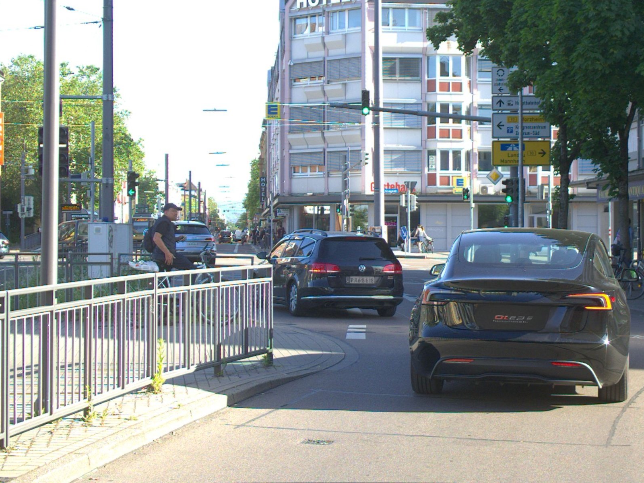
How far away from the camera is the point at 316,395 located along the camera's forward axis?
11968 millimetres

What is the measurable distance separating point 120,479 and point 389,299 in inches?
550

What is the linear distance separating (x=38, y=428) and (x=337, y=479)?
2.13 meters

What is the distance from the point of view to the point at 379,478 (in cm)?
836

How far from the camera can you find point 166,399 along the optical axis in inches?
427

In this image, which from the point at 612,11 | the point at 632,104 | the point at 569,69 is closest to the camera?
the point at 612,11

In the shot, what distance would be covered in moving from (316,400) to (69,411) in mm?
3205

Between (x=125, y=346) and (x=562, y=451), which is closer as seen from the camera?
(x=562, y=451)

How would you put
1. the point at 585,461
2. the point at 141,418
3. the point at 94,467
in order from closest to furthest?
1. the point at 94,467
2. the point at 585,461
3. the point at 141,418

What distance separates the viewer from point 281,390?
12.0 metres

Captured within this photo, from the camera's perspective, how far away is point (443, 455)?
9.17 m

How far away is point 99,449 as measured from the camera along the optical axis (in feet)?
28.3

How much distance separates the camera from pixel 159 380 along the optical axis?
35.7 feet

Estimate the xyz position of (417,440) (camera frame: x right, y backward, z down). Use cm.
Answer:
(67, -969, 139)

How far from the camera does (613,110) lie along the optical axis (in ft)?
97.0

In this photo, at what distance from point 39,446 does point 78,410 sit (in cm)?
74

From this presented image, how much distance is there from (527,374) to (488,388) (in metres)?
0.34

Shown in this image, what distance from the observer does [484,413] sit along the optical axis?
36.4ft

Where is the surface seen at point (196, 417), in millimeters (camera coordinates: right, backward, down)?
(-917, -10082, 1280)

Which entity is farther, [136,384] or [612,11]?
[612,11]

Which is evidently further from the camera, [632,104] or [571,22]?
[632,104]

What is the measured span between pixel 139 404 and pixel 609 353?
365cm

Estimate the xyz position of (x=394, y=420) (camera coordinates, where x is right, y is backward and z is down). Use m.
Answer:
(0.56, -10.63, 1.37)
